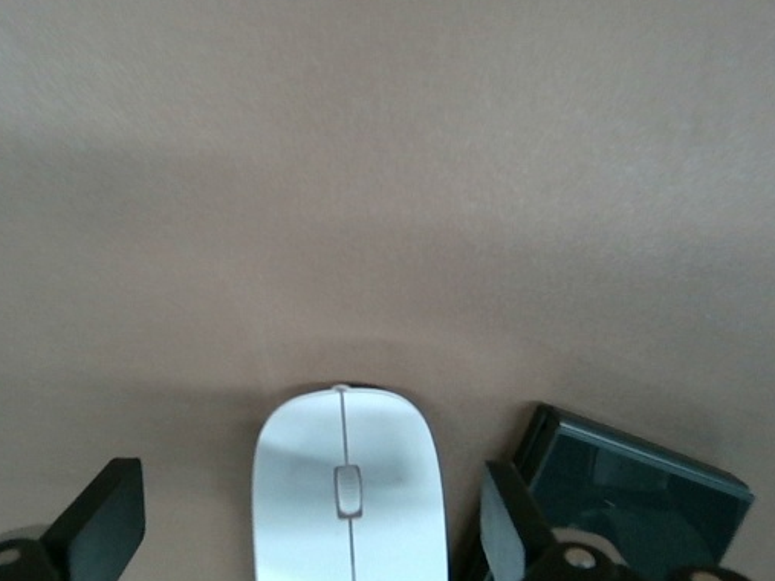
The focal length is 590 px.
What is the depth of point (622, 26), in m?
0.172
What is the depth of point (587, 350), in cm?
18.7
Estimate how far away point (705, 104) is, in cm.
17.7
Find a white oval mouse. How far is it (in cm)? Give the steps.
Location: (350, 538)
Opposite edges: (252, 511), (442, 511)
Size in the image = 442 - 252 = 190 px
Real size: about 5.5 cm
Distance = focal length * real size / size in the image = 590 * 5.5 / 190 = 17.1 cm
